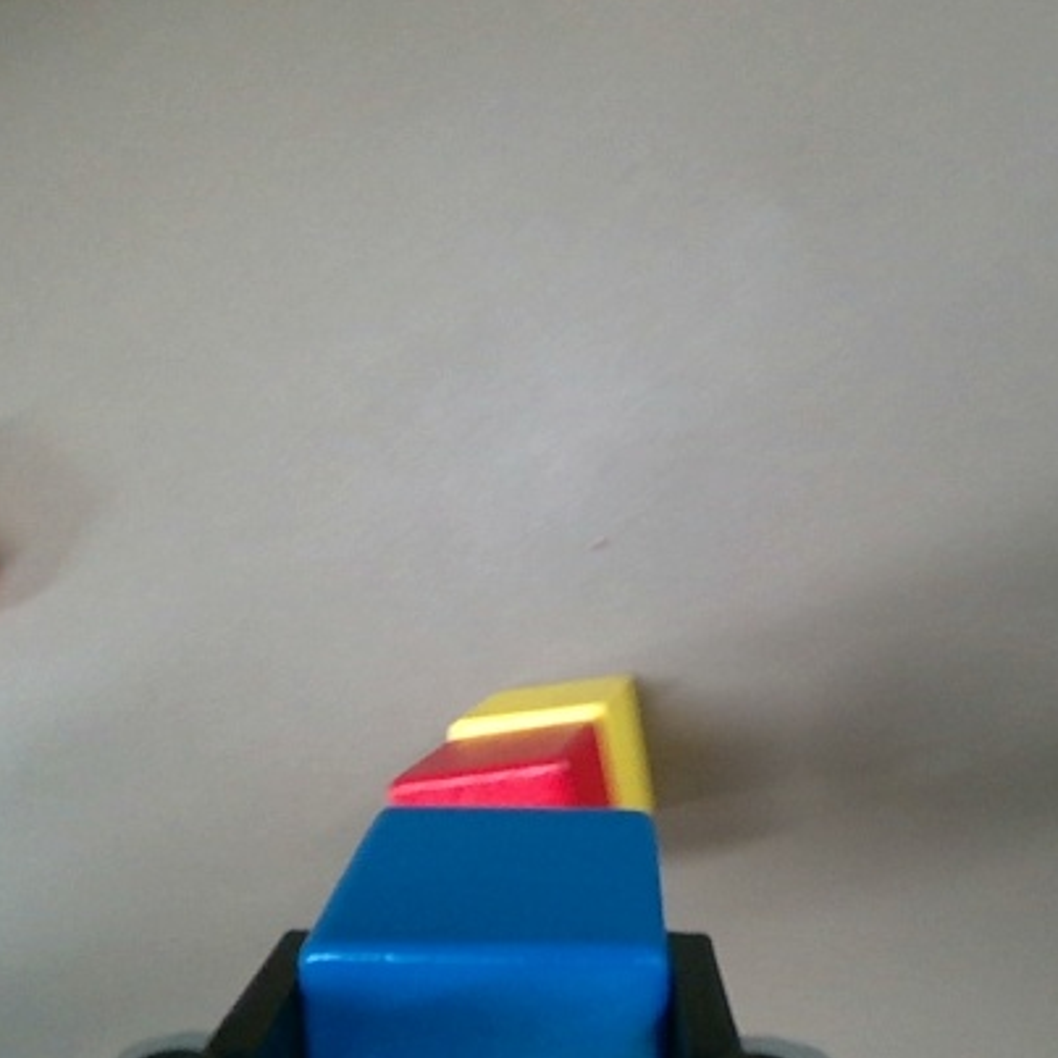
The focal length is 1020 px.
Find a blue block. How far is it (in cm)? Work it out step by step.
Position in the image: (484, 964)
Edges: (308, 1027), (660, 1027)
Span in the image = 660 - 308 = 352 px
Physical span ≈ 4.8 cm
Depth = focal length × physical span / span in the image = 1020 × 4.8 / 352 = 13.9 cm
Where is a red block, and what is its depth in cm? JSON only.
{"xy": [547, 767], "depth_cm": 25.1}
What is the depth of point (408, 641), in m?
0.368
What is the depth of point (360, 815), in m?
0.381
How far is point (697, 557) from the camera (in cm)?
34.1
